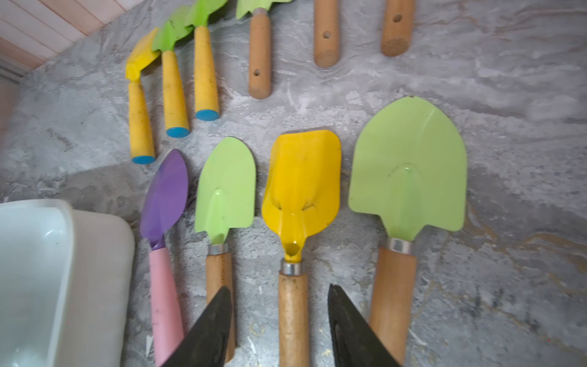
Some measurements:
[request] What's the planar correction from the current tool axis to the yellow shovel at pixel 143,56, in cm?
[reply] 18.9 cm to the left; 10.5 cm up
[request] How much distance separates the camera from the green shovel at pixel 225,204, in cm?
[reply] 19.7 cm
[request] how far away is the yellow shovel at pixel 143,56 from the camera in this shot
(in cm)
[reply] 27.7 cm
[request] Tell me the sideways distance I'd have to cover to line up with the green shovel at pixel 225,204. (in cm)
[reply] 5.6 cm to the left
